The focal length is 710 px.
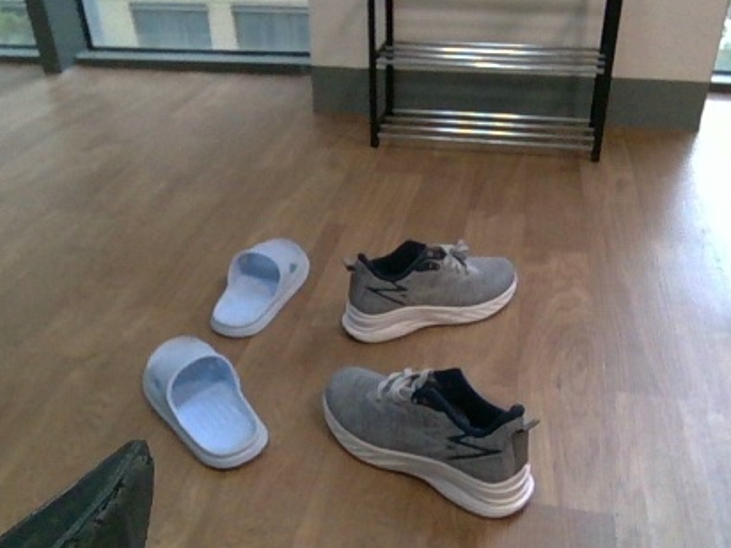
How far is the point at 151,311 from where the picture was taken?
1.067 meters

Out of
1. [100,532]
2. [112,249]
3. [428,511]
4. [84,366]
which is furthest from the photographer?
[112,249]

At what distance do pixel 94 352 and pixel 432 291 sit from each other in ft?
1.555

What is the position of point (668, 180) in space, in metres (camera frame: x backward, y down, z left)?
(-1.475, -0.198, -0.638)

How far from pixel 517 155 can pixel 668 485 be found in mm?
1008

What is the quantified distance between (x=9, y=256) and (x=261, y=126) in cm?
76.8

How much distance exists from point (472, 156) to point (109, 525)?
157.7 centimetres

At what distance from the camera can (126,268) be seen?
118.6 centimetres

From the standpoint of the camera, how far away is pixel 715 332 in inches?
38.91

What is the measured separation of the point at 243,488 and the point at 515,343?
42.4cm

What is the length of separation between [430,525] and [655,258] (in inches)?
27.46

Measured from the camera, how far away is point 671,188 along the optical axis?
1.436 m

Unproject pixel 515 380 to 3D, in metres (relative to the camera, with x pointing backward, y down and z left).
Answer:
(-0.902, 0.138, -0.194)

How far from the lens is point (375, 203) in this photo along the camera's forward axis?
1.399 m

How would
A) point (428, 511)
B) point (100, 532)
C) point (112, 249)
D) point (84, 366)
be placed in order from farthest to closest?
point (112, 249) → point (84, 366) → point (428, 511) → point (100, 532)

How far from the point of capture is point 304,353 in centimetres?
96.3

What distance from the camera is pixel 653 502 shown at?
2.364ft

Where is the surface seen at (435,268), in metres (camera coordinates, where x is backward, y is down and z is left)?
(-1.003, -0.007, -0.100)

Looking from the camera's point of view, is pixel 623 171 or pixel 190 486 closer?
pixel 190 486

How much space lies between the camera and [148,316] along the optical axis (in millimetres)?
1052

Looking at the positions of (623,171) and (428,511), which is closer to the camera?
(428,511)

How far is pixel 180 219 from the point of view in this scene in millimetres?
1350
